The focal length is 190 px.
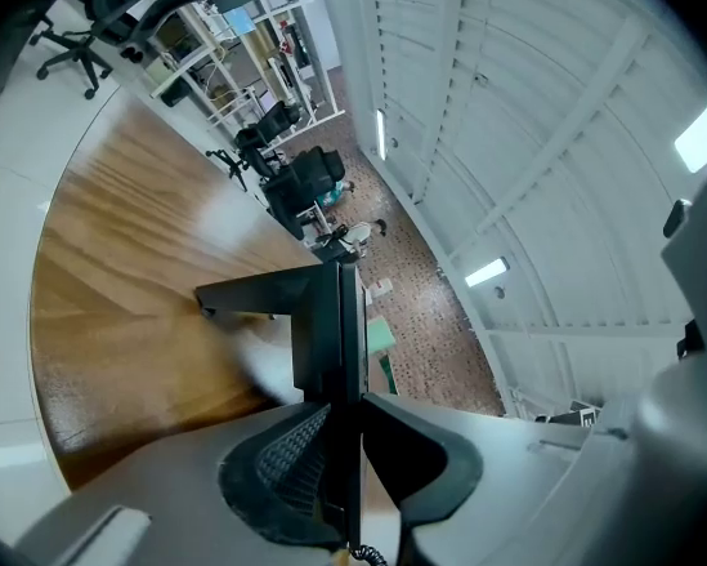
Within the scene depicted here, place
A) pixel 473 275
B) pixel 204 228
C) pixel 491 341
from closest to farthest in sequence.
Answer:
pixel 204 228
pixel 473 275
pixel 491 341

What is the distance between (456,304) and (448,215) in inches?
63.64

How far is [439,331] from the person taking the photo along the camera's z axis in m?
3.377

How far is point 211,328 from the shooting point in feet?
0.322

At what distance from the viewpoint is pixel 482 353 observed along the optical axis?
3.204m

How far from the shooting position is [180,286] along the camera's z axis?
8.7cm

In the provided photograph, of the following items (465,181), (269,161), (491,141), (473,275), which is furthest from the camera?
(473,275)

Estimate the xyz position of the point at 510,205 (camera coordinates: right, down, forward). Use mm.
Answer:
(1735, -853, 1775)

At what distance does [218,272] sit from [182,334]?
0.064 meters

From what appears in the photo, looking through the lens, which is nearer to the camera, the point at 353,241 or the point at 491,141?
the point at 491,141

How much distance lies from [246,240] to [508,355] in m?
4.176

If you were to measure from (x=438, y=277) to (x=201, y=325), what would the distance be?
3868 millimetres

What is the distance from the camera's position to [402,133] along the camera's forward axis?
3046 mm

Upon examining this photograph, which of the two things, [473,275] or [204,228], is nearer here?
[204,228]

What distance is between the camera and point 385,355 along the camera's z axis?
10.322 ft

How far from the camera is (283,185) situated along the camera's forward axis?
4.734 feet

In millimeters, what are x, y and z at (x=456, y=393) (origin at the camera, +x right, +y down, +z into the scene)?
(1931, 2015, 3093)

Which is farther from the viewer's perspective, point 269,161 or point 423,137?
point 423,137

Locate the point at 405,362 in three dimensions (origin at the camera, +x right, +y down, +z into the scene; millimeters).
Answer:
(949, 1440, 3333)

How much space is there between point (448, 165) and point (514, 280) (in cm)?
187.8

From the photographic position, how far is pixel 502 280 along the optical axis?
256.9cm

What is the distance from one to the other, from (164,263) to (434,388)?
13.010 feet

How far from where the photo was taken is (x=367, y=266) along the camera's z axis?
3.720 metres
